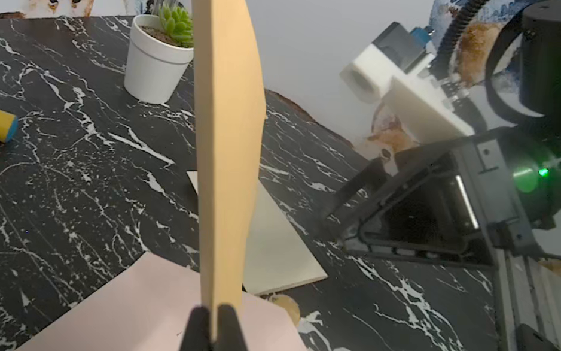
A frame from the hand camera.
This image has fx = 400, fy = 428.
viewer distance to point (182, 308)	317 mm
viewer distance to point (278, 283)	392 mm
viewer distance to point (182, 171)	440 mm
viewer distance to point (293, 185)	539 mm
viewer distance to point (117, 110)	461 mm
